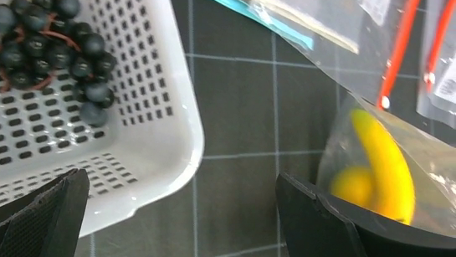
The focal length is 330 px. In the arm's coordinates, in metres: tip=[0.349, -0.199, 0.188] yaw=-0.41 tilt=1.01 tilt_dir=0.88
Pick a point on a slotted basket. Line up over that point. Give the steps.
Slotted basket: pixel (140, 157)
Going straight down, the gripper lands at: (131, 173)
Offset right in the picture ≈ 0.013 m
Offset up in the picture ≈ 0.011 m
Picture right, in the arm's axes = (cos(yaw), sin(yaw)) = (cos(-0.41), sin(-0.41)) = (0.917, -0.399)
Picture up, in the arm's axes = (-sin(yaw), cos(yaw)) = (0.399, 0.917)
Move = offset right × picture right + offset up × picture up = 0.013 × (0.917, -0.399) + 0.011 × (0.399, 0.917) = (0.016, 0.005) m
Target = tip + move = (0.349, -0.199) + (0.016, 0.005) = (0.365, -0.194) m
Distance to move = √(0.016² + 0.005²) = 0.017 m
Lined up to begin with (within 0.02 m)? 0.017 < 0.02, so yes
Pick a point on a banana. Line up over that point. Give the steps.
Banana: pixel (393, 182)
Going straight down, the gripper lands at: (131, 173)
Offset right in the picture ≈ 0.278 m
Offset up in the picture ≈ -0.012 m
Picture right, in the arm's axes = (cos(yaw), sin(yaw)) = (cos(-0.41), sin(-0.41)) = (0.917, -0.399)
Picture up, in the arm's axes = (-sin(yaw), cos(yaw)) = (0.399, 0.917)
Move = offset right × picture right + offset up × picture up = 0.278 × (0.917, -0.399) + (-0.012) × (0.399, 0.917) = (0.250, -0.122) m
Target = tip + move = (0.349, -0.199) + (0.250, -0.122) = (0.599, -0.321) m
Distance to move = √(0.250² + (-0.122)²) = 0.278 m
Lined up to begin with (within 0.02 m)? 0.278 ≥ 0.02, so no
